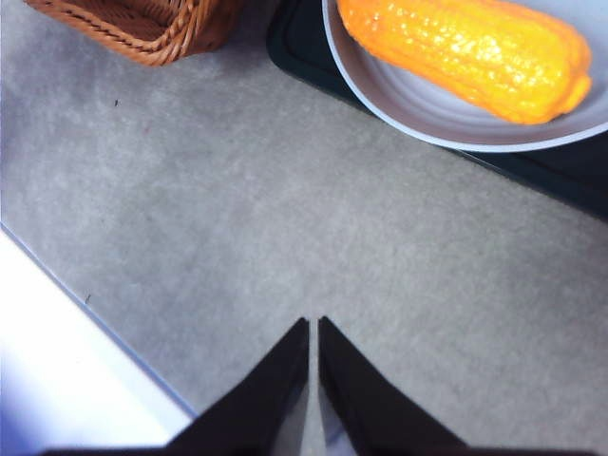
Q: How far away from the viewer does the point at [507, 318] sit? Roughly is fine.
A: 22 centimetres
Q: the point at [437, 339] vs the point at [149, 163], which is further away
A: the point at [149, 163]
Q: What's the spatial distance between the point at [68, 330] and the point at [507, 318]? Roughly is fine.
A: 32 centimetres
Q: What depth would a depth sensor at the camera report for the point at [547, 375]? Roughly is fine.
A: 21 centimetres
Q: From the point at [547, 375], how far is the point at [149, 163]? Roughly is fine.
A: 29 centimetres
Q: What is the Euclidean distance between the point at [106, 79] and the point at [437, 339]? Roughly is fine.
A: 32 centimetres
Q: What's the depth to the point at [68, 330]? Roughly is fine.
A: 35 centimetres
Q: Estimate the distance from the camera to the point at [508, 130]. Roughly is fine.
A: 21 centimetres
